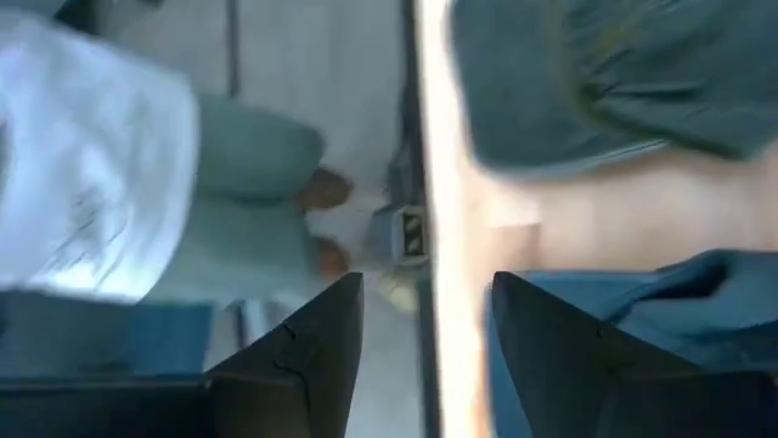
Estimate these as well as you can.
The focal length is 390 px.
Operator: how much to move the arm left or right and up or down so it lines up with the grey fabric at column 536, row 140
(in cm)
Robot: right: 8.7 centimeters, up: 1.1 centimeters
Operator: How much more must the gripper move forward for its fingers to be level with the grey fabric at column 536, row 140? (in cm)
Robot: 17.9 centimeters
